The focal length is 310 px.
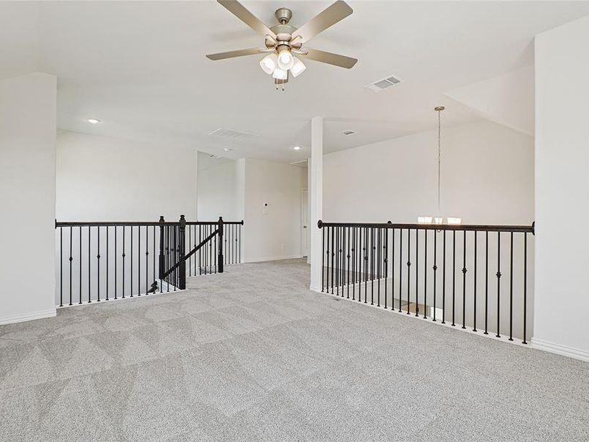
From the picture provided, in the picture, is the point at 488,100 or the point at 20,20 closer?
the point at 20,20

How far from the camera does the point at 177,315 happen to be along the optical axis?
3461mm

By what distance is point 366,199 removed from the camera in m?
6.87

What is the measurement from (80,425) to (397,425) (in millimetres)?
1649

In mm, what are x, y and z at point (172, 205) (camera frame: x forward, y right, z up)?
(7034, -2750, 343)

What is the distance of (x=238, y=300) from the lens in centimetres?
409

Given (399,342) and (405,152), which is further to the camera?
(405,152)

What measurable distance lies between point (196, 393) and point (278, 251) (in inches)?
265

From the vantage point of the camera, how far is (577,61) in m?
2.47

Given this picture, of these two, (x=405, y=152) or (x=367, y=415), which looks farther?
(x=405, y=152)

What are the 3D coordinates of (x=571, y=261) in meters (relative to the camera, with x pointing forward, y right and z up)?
(2.46, 2.18, -0.31)

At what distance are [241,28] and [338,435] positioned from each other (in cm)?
296

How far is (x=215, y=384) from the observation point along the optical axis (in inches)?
79.8

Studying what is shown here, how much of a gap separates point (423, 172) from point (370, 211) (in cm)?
139

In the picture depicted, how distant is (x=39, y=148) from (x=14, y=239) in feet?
3.24

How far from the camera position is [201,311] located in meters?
3.60

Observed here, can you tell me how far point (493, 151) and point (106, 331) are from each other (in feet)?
18.8

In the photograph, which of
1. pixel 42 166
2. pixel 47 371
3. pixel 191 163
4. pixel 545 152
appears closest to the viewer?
pixel 47 371

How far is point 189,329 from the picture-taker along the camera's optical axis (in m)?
3.03

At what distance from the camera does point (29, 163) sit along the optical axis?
330 cm

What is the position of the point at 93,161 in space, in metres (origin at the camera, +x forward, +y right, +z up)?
(6.07, -3.91, 1.16)

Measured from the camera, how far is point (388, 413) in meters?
1.73

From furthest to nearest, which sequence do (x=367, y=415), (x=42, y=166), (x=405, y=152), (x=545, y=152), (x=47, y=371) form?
(x=405, y=152), (x=42, y=166), (x=545, y=152), (x=47, y=371), (x=367, y=415)
